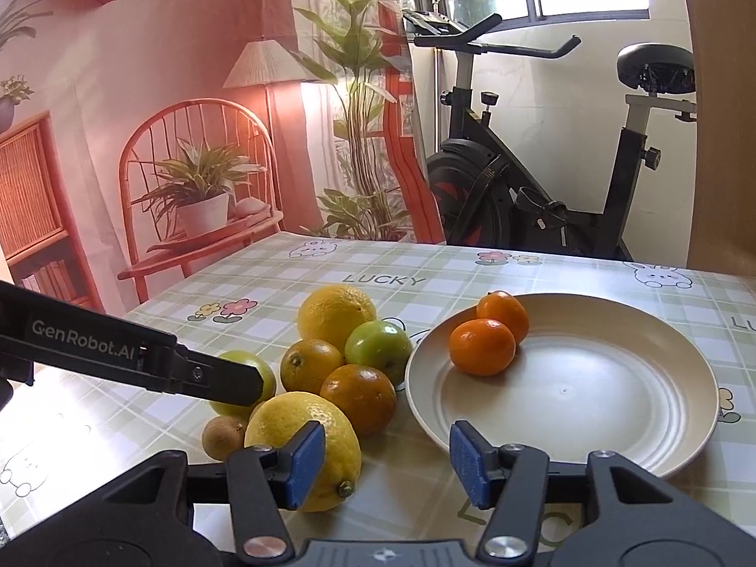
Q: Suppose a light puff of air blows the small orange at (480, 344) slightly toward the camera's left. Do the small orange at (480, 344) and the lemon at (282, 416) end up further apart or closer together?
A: closer together
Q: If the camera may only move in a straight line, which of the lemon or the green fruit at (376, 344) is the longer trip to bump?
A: the green fruit
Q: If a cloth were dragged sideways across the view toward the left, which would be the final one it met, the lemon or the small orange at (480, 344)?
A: the lemon
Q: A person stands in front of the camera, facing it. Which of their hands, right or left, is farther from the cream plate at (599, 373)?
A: right
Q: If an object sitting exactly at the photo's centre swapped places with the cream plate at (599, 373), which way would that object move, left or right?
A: right
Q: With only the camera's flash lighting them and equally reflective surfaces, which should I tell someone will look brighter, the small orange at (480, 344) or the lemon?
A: the lemon
